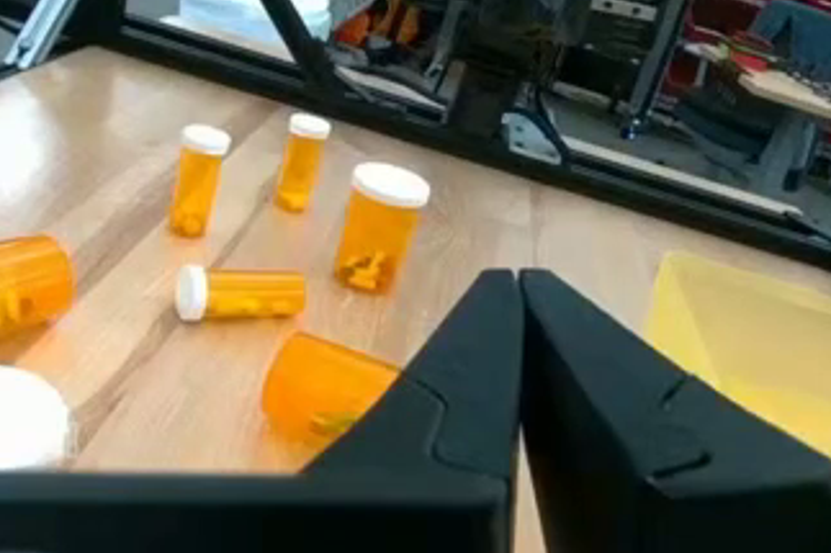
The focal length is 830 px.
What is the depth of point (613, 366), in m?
0.075
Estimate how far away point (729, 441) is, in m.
0.062
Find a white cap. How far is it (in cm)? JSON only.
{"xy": [384, 181], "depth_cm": 47.2}
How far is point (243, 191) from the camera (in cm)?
56.4
